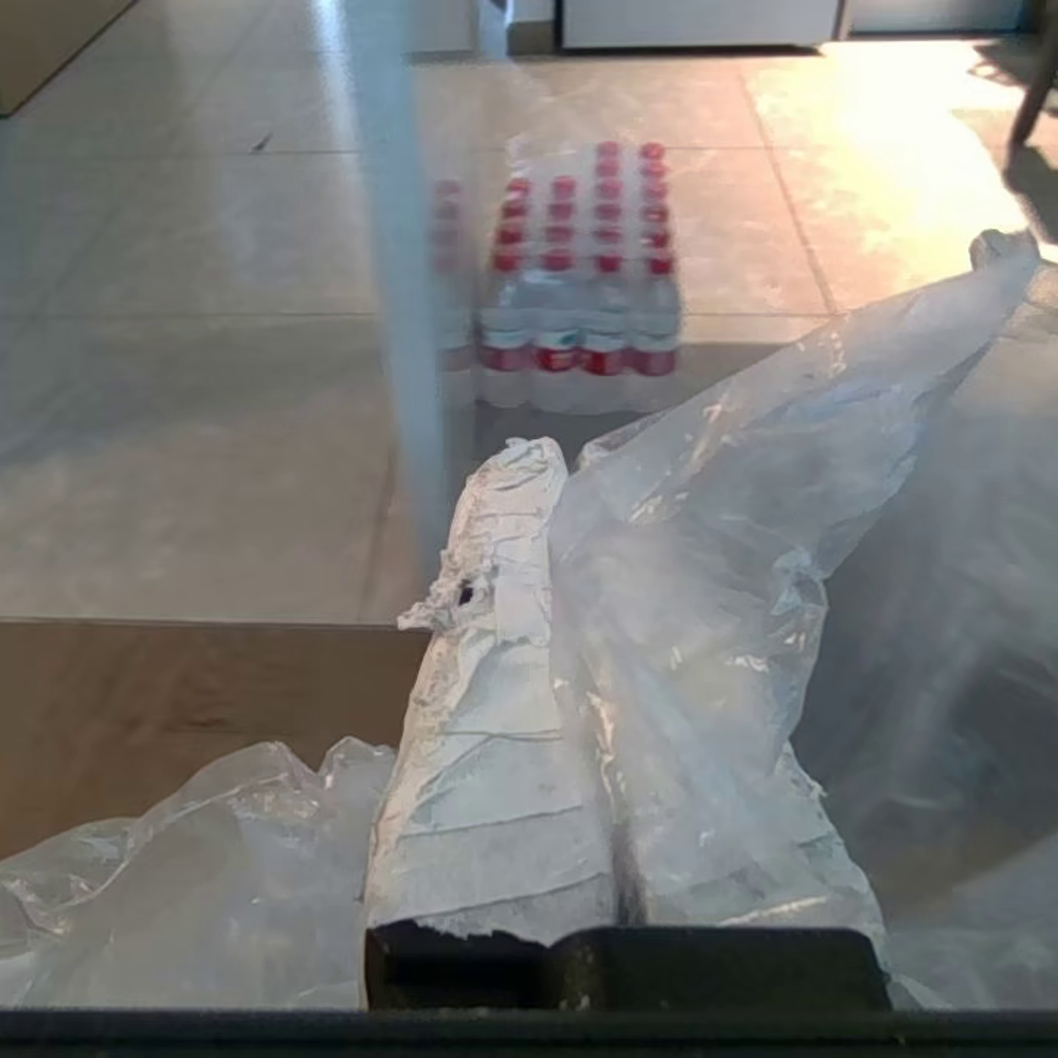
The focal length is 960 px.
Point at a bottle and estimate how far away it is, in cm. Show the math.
Position in the image: (504, 318)
Endpoints: (503, 407), (507, 249)
Apparent size = √((507 − 503)² + (407 − 249)²) = 158 px
Actual size ≈ 20.2 cm
Distance from the camera = focal length × actual size ÷ apparent size = 960 × 20.2 ÷ 158 = 122.7 cm
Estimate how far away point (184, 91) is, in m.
2.170
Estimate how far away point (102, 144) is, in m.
1.968
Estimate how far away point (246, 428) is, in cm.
124.7
